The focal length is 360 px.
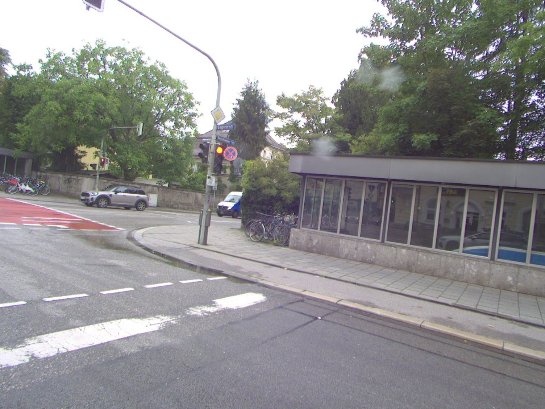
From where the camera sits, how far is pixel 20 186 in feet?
82.5

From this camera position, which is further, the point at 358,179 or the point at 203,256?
the point at 358,179

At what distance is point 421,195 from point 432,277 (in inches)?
196

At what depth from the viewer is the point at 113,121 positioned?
1148 inches

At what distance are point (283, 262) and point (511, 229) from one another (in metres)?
5.76

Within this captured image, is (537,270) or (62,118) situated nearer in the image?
(537,270)

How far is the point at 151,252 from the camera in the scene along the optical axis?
9.24m

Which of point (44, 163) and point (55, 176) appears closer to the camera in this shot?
point (55, 176)

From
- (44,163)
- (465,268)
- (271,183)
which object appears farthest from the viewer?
(44,163)

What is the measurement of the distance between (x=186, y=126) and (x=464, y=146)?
2907cm

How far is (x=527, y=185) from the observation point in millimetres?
7766

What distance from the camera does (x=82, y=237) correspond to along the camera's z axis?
10.4 m

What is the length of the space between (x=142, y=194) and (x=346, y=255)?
746 inches

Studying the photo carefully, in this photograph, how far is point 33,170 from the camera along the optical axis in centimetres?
3276

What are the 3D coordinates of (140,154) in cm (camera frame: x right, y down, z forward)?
(-1097, -397, 3080)

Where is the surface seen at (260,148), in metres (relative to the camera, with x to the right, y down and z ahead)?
(-1.55, -7.21, 48.13)

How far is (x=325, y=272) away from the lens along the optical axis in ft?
28.0

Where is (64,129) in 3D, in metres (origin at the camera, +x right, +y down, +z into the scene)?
(-15.20, -5.23, 27.55)

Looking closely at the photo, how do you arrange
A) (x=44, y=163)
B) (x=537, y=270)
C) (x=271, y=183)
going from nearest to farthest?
(x=537, y=270) < (x=271, y=183) < (x=44, y=163)

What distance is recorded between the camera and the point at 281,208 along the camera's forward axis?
17.4 m

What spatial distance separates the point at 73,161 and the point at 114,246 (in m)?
26.1

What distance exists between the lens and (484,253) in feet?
29.4

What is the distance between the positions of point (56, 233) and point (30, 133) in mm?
20732
